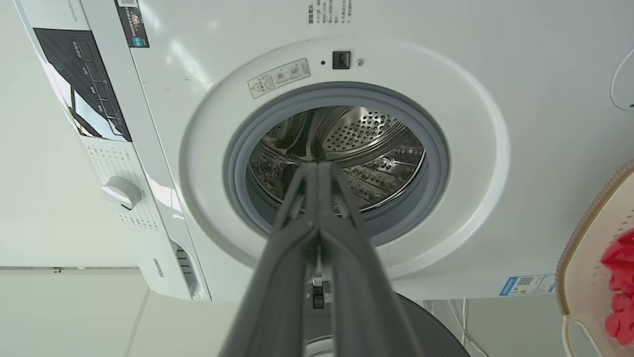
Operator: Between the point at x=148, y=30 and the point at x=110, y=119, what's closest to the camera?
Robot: the point at x=148, y=30
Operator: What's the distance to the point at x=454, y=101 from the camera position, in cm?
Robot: approx. 46.3cm
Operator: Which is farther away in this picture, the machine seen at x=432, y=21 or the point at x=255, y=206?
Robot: the point at x=255, y=206
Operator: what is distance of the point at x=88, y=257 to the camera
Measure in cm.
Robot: approx. 147.0cm
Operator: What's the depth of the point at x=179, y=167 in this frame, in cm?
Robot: approx. 51.2cm
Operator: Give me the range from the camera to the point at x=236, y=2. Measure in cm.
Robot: approx. 36.1cm
